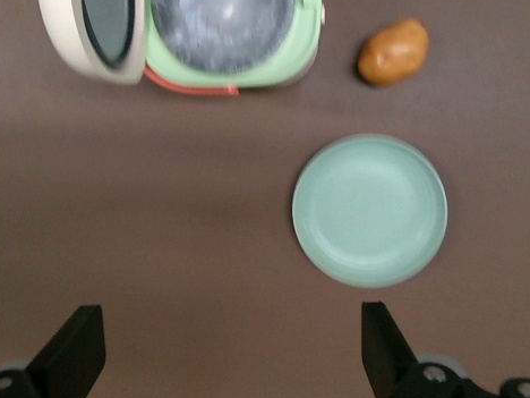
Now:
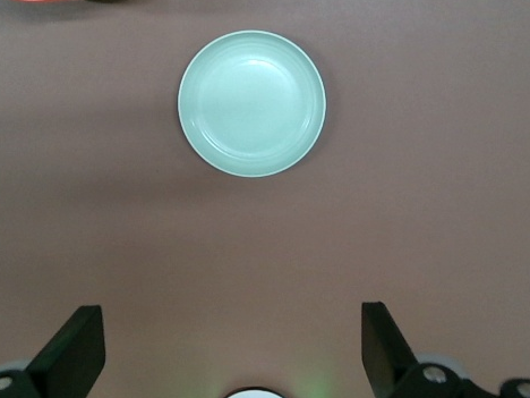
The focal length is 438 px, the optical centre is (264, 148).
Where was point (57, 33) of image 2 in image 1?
[185, 111]
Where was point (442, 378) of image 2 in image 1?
on the gripper
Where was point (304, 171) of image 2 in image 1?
[409, 285]
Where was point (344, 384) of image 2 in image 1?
out of view
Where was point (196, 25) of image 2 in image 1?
[322, 122]
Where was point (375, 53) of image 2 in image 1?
[503, 175]
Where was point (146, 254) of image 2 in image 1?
[230, 343]
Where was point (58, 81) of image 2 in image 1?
[177, 156]
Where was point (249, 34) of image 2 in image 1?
[375, 139]
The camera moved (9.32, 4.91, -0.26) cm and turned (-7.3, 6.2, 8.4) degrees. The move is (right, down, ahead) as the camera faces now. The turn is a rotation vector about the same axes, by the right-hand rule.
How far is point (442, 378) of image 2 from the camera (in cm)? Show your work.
Same point in image 1: it moves with the camera, so can't triangulate
Depth by eye ≈ 9.2 cm
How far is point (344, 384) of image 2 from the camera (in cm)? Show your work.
Same point in image 1: out of view, so can't triangulate
Depth by eye ≈ 69.9 cm
